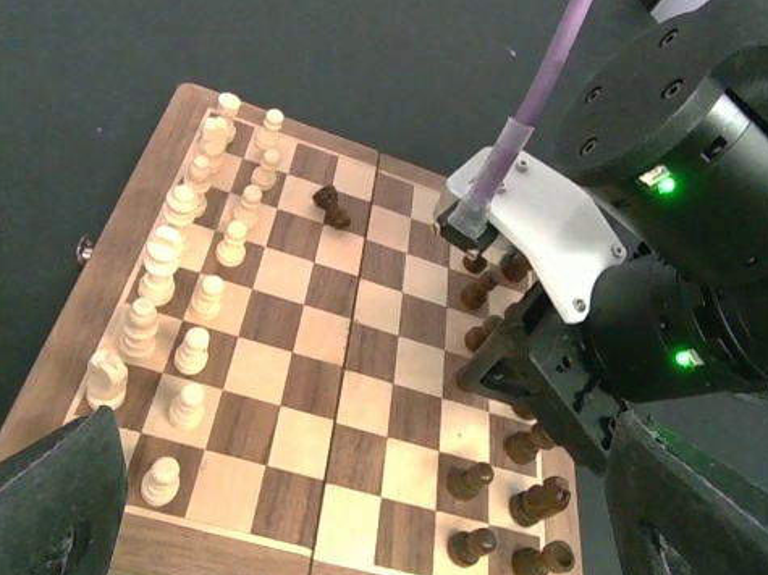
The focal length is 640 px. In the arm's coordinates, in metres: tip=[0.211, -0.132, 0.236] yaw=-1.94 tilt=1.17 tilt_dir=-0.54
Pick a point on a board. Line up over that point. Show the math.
Board: pixel (338, 328)
Spot straight below the gripper: below the image
Offset right in the image ≈ 0.058 m
Offset up in the image ≈ 0.149 m
Image right, in the arm's axes = (cos(yaw), sin(yaw)) = (cos(-1.94), sin(-1.94)) = (-0.361, -0.933)
Image up, in the arm's axes = (-sin(yaw), cos(yaw)) = (0.933, -0.361)
Move = offset right × image right + offset up × image up = 0.058 × (-0.361, -0.933) + 0.149 × (0.933, -0.361) = (0.118, -0.108) m
New position = tip + move = (0.211, -0.132) + (0.118, -0.108) = (0.329, -0.240) m
Distance to move = √(0.118² + (-0.108)²) = 0.160 m
Lined up to begin with (within 0.02 m)? 0.160 ≥ 0.02, so no
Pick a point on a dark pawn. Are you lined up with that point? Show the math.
Dark pawn: pixel (468, 546)
Spot straight below the gripper: below the image
Offset right in the image ≈ 0.121 m
Offset up in the image ≈ 0.038 m
Image right, in the arm's axes = (cos(yaw), sin(yaw)) = (cos(-1.94), sin(-1.94)) = (-0.361, -0.933)
Image up, in the arm's axes = (-sin(yaw), cos(yaw)) = (0.933, -0.361)
Move = offset right × image right + offset up × image up = 0.121 × (-0.361, -0.933) + 0.038 × (0.933, -0.361) = (-0.008, -0.127) m
New position = tip + move = (0.211, -0.132) + (-0.008, -0.127) = (0.203, -0.259) m
Distance to move = √((-0.008)² + (-0.127)²) = 0.127 m
Lined up (within 0.02 m)? 0.127 ≥ 0.02, so no
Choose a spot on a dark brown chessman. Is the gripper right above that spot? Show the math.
Dark brown chessman: pixel (547, 498)
Spot straight below the gripper: below the image
Offset right in the image ≈ 0.160 m
Offset up in the image ≈ 0.061 m
Image right, in the arm's axes = (cos(yaw), sin(yaw)) = (cos(-1.94), sin(-1.94)) = (-0.361, -0.933)
Image up, in the arm's axes = (-sin(yaw), cos(yaw)) = (0.933, -0.361)
Move = offset right × image right + offset up × image up = 0.160 × (-0.361, -0.933) + 0.061 × (0.933, -0.361) = (-0.001, -0.171) m
New position = tip + move = (0.211, -0.132) + (-0.001, -0.171) = (0.210, -0.303) m
Distance to move = √((-0.001)² + (-0.171)²) = 0.171 m
Lined up (within 0.02 m)? 0.171 ≥ 0.02, so no
